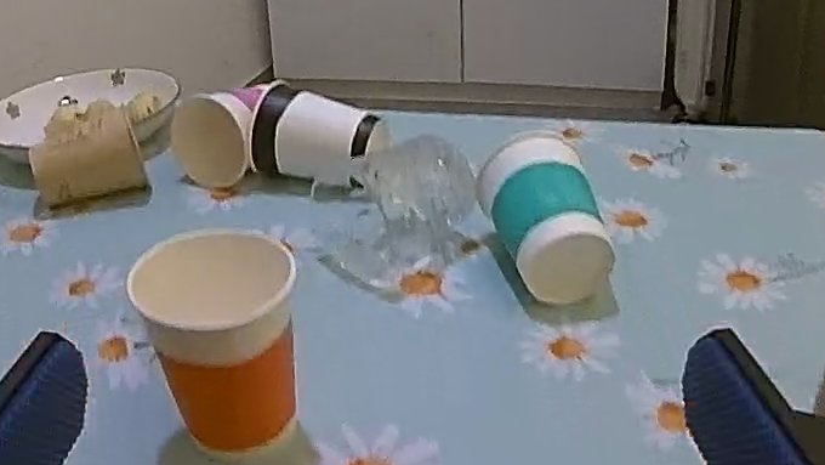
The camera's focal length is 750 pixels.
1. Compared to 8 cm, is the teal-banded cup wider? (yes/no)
No
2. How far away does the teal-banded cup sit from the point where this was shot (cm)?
42.2
